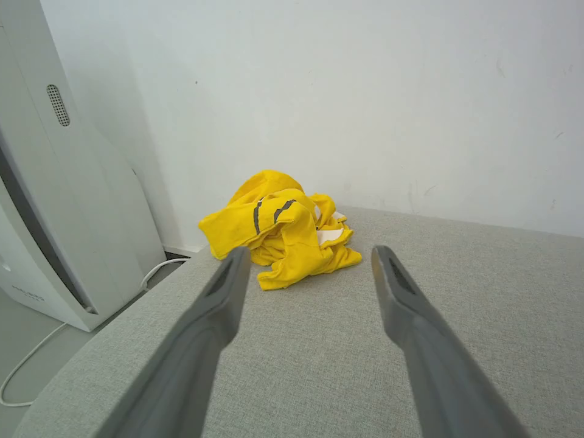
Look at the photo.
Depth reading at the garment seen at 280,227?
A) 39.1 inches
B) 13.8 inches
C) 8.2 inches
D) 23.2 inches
B) 13.8 inches

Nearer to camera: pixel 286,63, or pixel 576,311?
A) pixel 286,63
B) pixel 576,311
B) pixel 576,311

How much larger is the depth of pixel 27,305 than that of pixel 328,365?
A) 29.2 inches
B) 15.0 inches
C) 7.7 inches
A) 29.2 inches

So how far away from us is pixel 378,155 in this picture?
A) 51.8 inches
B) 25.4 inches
B) 25.4 inches

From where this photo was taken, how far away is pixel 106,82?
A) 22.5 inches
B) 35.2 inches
B) 35.2 inches

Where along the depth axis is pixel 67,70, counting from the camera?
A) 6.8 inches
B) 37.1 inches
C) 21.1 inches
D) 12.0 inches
B) 37.1 inches

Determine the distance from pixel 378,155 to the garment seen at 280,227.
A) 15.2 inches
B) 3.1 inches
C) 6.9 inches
A) 15.2 inches

